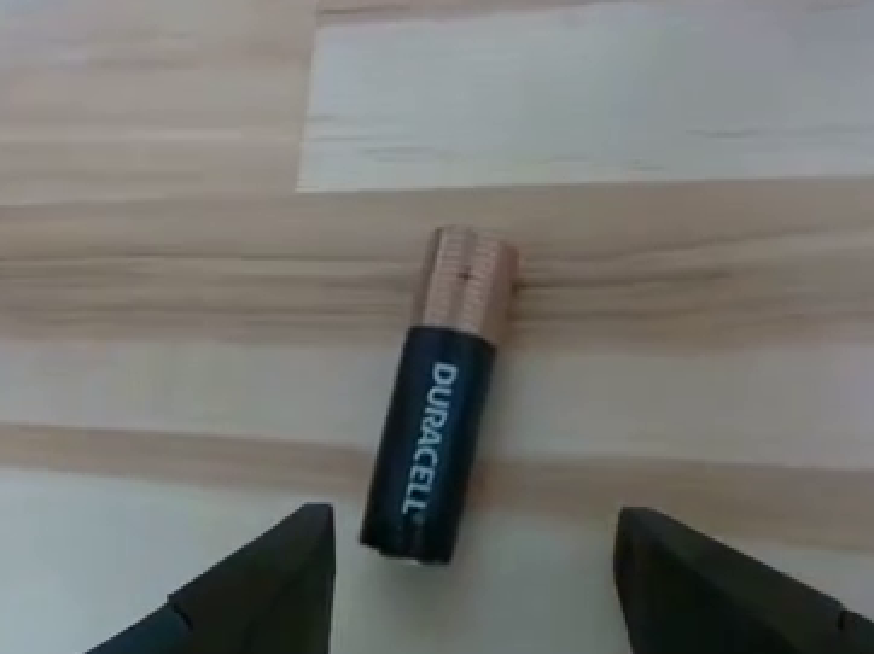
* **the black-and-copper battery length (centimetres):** 4.8
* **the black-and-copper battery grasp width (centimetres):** 1.3
